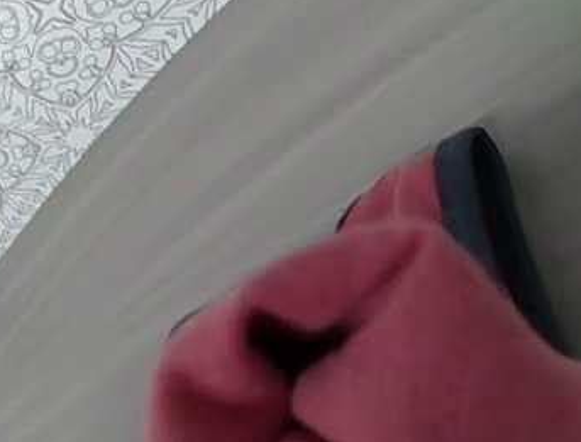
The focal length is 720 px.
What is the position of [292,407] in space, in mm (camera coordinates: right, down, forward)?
(0, 18, 68)

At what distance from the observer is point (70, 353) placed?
561 mm

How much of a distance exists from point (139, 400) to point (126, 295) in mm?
87

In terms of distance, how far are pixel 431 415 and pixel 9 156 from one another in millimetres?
694

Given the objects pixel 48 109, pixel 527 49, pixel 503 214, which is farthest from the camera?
pixel 48 109

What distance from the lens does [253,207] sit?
16.60 inches

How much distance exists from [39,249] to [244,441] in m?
0.668

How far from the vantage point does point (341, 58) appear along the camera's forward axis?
40.6cm

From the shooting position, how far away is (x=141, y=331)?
478mm

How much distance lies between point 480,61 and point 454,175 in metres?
0.091

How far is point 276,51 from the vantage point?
462 mm

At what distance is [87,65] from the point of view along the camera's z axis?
602 millimetres

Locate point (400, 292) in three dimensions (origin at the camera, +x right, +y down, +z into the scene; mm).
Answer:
(10, 7, 67)

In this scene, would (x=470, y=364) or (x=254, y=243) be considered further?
(x=254, y=243)

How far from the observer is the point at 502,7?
325 mm

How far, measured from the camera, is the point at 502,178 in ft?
0.904

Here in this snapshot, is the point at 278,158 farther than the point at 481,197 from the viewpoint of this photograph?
Yes

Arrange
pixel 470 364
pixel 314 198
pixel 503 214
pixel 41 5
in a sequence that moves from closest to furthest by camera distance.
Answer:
pixel 470 364 → pixel 503 214 → pixel 314 198 → pixel 41 5

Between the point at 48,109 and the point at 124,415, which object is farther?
the point at 48,109

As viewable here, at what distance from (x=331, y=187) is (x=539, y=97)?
12.3 cm

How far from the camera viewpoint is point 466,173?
262 mm

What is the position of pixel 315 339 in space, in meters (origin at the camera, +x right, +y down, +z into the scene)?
(0.002, 0.011, 0.069)

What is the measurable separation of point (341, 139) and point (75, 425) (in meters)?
0.309
